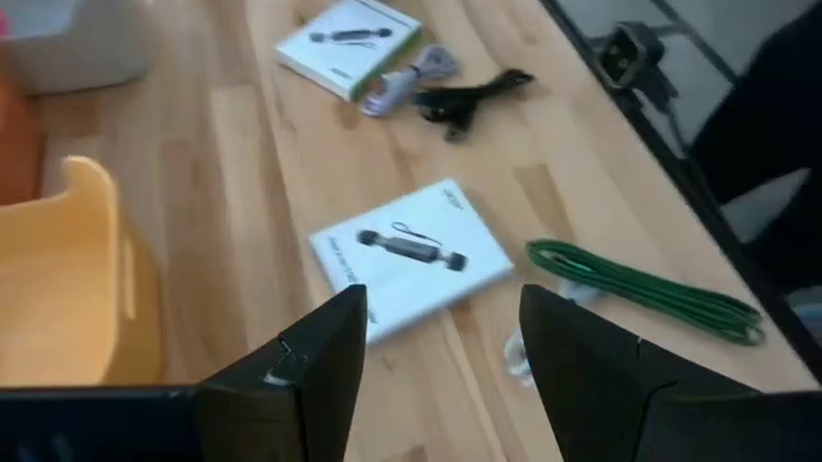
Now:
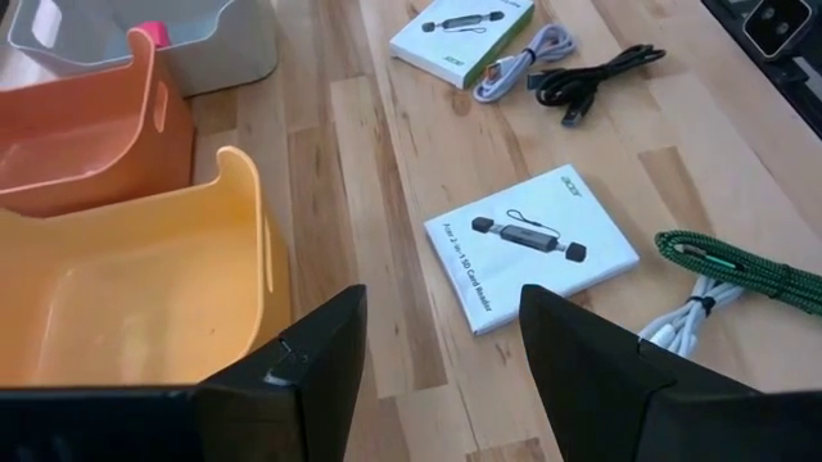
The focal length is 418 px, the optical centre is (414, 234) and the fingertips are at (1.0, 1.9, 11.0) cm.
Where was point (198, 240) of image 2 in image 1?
[43, 262]
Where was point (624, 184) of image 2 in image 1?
[501, 197]
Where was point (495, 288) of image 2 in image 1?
[379, 300]
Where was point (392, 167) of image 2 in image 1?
[277, 179]
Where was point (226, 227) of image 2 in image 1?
[79, 246]
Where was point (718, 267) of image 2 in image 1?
[578, 271]
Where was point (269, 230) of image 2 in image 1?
[131, 249]
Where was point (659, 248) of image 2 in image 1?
[530, 256]
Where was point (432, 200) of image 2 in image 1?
[318, 213]
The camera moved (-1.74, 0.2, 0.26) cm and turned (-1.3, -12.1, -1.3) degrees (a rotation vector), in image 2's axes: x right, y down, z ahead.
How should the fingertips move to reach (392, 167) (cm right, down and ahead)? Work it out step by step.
Match in image 1: (277, 179)
Lens distortion: small
Corrected for the turn = (277, 179) rotated by (1.3, 12.1, 1.3) degrees = (371, 170)
Disparity in x = 371 - 392 = -21 px
Pixels from centre = 371 - 414 = -43 px
Depth = (focal length * move right - pixels from centre * move ahead) / disparity = (418 * (-1.74) - (-43) * 0.26) / (-21) = (-727.32 - (-11.18)) / (-21) = -716.14 / (-21) = 34.1 cm
Right of the camera = (x - centre x) * depth / focal length = (392 - 414) * 34.1 / 418 = -1.8 cm
Down from the camera = (y - centre y) * depth / focal length = (167 - 234) * 34.1 / 418 = -5.5 cm
Offset = (right, down, depth) - fingertips = (-1.8, -5.5, 34.1) - (1.0, 1.9, 11.0) = (-2.8, -7.4, 23.1) cm
Between the fingers? no
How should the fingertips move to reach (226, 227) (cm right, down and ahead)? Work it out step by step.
Match in image 1: (79, 246)
Lens distortion: small, but the parallax is too slight for a reliable depth
Depth: about 30.7 cm
Right of the camera = (x - centre x) * depth / focal length = (226 - 414) * 30.7 / 418 = -13.8 cm
Down from the camera = (y - centre y) * depth / focal length = (227 - 234) * 30.7 / 418 = -0.5 cm
Offset = (right, down, depth) - fingertips = (-13.8, -0.5, 30.7) - (1.0, 1.9, 11.0) = (-14.8, -2.4, 19.7) cm
Between the fingers? no
